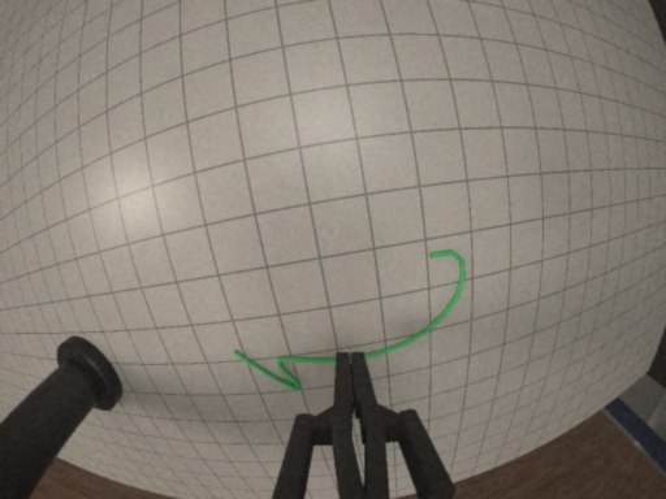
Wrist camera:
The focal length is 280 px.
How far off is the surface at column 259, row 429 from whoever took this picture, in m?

0.228 meters

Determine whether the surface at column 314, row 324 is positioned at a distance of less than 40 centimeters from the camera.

yes

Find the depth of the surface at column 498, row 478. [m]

0.379 meters

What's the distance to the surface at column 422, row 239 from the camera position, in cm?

18.8 centimeters

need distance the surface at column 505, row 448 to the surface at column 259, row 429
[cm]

31.7 centimeters

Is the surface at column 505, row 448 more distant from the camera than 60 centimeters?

no

